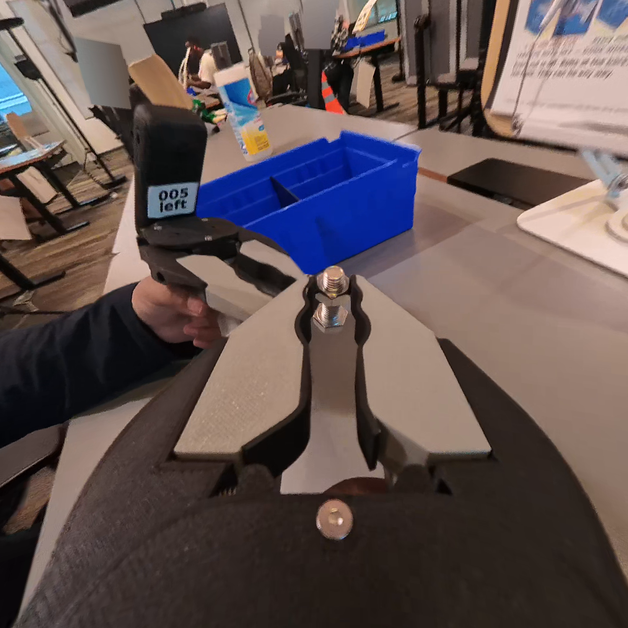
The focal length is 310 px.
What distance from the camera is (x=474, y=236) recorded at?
371 millimetres

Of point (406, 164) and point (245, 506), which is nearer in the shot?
point (245, 506)

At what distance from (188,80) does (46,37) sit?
9.732 feet

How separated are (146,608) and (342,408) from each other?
0.222 m

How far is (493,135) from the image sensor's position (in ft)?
5.825

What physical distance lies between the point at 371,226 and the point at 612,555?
378 millimetres

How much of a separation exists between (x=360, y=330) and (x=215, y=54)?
476.1 centimetres

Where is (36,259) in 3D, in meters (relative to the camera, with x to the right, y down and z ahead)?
(-2.739, -0.545, 3.242)

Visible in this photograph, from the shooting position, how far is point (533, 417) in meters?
0.209

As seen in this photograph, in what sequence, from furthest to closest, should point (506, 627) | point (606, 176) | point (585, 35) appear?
point (606, 176) → point (585, 35) → point (506, 627)

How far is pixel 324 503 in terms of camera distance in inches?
2.06

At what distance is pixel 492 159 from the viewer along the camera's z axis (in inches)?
20.13

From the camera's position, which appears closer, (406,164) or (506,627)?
(506,627)

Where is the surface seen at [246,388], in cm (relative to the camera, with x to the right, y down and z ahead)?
(-1.7, 1.9, 7.9)

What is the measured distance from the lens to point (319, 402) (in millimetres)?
268

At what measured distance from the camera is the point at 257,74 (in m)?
4.147

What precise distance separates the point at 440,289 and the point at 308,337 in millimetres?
253

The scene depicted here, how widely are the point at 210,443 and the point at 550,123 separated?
35.3cm

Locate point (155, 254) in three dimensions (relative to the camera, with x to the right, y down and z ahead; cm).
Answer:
(-11.0, -4.3, 22.3)

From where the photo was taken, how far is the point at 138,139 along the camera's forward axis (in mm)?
217

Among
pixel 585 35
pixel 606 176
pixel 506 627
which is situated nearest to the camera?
pixel 506 627

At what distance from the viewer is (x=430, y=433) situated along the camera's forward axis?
0.066 metres
